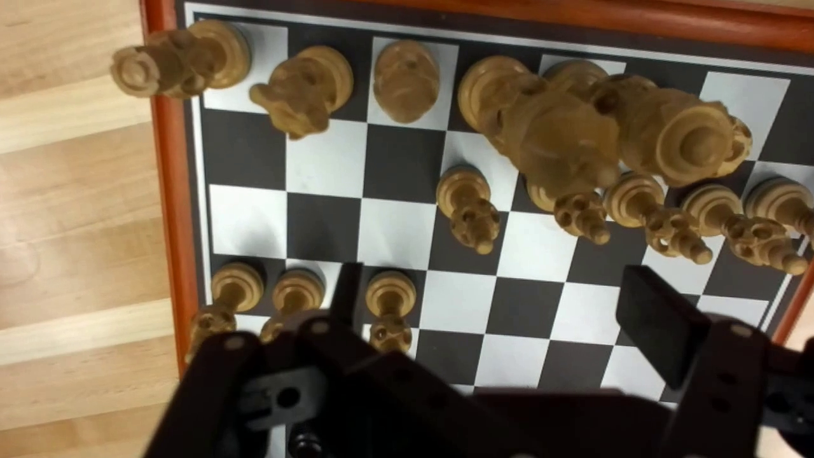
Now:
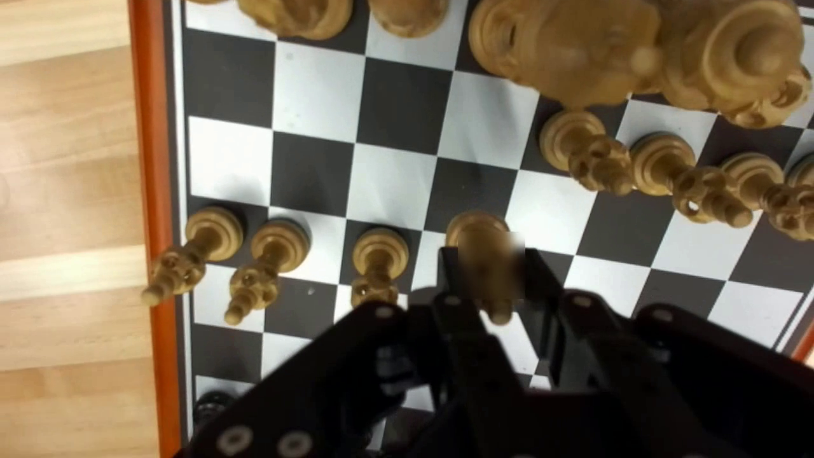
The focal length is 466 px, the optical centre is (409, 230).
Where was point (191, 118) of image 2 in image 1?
[211, 186]
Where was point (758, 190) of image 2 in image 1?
[720, 219]
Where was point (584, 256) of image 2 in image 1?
[573, 283]
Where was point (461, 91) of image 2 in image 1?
[453, 148]
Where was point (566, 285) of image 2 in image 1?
[559, 309]
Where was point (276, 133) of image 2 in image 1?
[290, 194]
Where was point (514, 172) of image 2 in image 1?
[505, 213]
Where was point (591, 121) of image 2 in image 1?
hidden
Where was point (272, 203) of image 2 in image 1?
[289, 256]
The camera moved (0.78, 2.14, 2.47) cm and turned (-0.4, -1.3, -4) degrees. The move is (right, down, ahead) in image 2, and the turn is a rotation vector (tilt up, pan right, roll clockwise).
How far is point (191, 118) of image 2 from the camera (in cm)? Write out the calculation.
Same point in image 1: (211, 186)
Lens distortion: small
Without the rotation = (211, 186) rotated by (0.4, 1.3, 4) degrees = (227, 170)
Shift in y = 170 - 118 = 52 px
Pixels from centre = 170 - 230 = -60 px
Depth = (focal length * move down - pixels from centre * move ahead) / shift = (466 * 2.14 - (-60) * 2.47) / 52 = (997.24 - (-148.2)) / 52 = 1145.44 / 52 = 22.0 cm
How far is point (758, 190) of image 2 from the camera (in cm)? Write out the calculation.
Same point in image 1: (720, 219)
Lens distortion: small
Without the rotation = (720, 219) rotated by (0.4, 1.3, 4) degrees = (736, 238)
Shift in y = 238 - 190 = 48 px
Pixels from centre = 238 - 230 = 8 px
Depth = (focal length * move down - pixels from centre * move ahead) / shift = (466 * 2.14 - 8 * 2.47) / 48 = (997.24 - 19.76) / 48 = 977.48 / 48 = 20.4 cm
